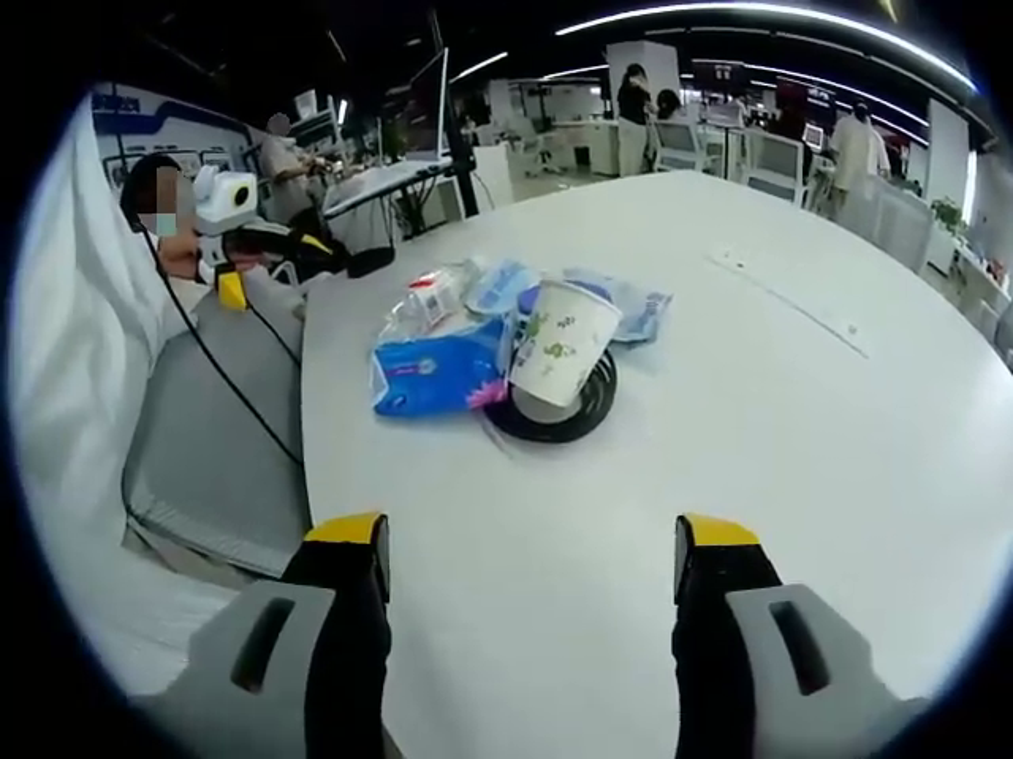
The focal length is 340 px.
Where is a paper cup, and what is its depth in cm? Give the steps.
Pixel: (572, 324)
Edges: (533, 396), (586, 290)
Span in pixels = √((586 − 533)² + (396 − 290)²) = 119 px
Real span ≈ 8.2 cm
Distance = focal length × real span / span in pixels = 340 × 8.2 / 119 = 23.4 cm
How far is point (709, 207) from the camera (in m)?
0.598
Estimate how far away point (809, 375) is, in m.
0.247
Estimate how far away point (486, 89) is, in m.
3.640
